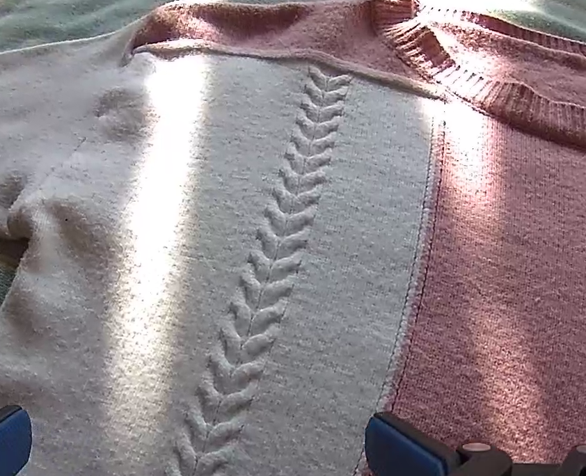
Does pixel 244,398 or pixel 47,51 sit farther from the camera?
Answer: Pixel 47,51
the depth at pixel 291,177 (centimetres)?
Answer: 22.3 centimetres
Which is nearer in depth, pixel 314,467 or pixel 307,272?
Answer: Pixel 314,467
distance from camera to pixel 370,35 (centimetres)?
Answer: 27.8 centimetres
